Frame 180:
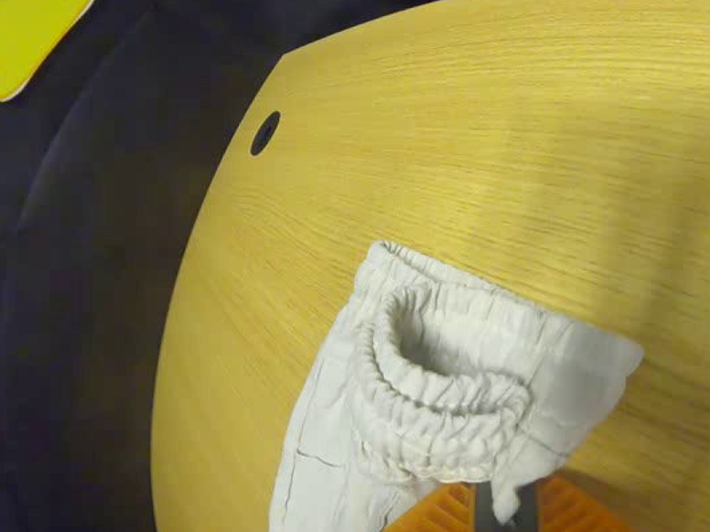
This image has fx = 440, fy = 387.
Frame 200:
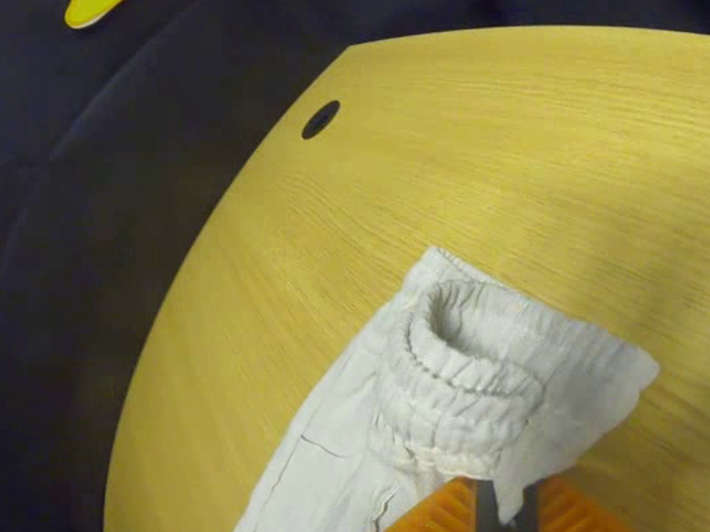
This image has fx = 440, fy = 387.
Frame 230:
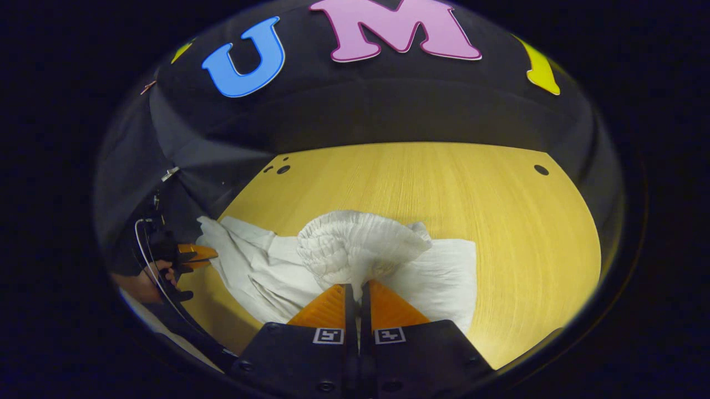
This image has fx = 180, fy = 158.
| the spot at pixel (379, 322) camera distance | 7.5 cm. |
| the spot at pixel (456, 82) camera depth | 25.3 cm. |
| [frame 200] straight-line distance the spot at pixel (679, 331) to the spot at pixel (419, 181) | 19.3 cm. |
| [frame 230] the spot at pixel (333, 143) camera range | 51.4 cm. |
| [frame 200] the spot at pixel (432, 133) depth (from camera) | 29.3 cm. |
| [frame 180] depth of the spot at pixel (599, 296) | 12.5 cm. |
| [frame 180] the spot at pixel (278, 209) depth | 34.7 cm. |
